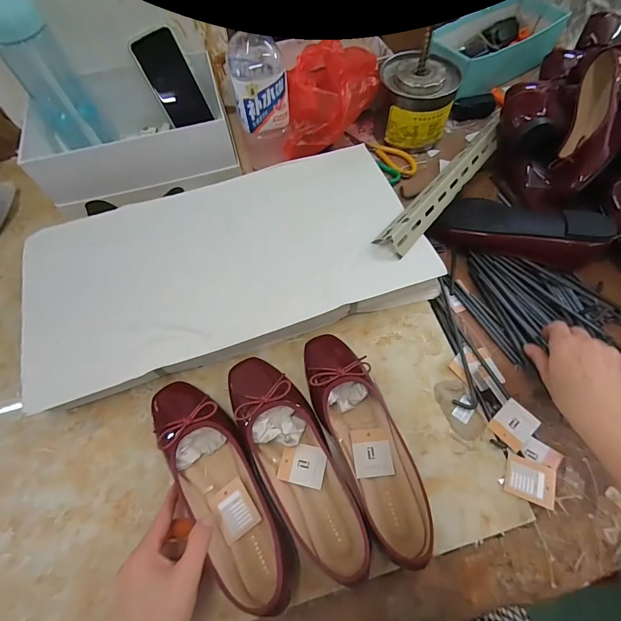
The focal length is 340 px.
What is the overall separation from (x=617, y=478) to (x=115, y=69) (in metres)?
0.89

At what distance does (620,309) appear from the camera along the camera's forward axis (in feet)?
1.64

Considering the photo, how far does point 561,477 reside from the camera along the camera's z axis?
39.7 cm

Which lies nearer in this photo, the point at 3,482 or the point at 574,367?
the point at 574,367

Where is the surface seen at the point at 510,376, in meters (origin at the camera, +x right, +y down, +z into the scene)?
(0.270, 0.089, 0.460)

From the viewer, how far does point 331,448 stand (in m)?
0.39

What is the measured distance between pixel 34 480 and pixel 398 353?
472 mm

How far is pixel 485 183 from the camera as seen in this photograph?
60.1cm

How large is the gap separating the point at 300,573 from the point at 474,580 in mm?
183

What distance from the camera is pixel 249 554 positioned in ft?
1.17

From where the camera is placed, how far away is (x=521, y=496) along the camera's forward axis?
1.260 ft

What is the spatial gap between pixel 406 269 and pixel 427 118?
0.32 meters

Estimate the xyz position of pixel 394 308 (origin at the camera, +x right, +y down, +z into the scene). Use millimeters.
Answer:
(121, -3, 491)

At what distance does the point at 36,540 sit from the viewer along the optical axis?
37.7cm

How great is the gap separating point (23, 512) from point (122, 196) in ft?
1.49

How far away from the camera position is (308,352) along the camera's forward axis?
1.452 ft

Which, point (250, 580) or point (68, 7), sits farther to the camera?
point (68, 7)

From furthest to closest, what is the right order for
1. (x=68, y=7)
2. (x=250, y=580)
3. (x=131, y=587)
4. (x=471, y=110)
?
1. (x=471, y=110)
2. (x=68, y=7)
3. (x=250, y=580)
4. (x=131, y=587)

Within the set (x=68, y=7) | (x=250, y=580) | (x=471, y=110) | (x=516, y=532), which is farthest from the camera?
(x=471, y=110)

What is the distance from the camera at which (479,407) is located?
42.9 centimetres

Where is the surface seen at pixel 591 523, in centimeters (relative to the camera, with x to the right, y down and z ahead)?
(31.1, 23.6, 37.7)

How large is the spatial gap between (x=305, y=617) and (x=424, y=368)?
0.30 meters

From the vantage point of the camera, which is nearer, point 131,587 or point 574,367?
point 131,587
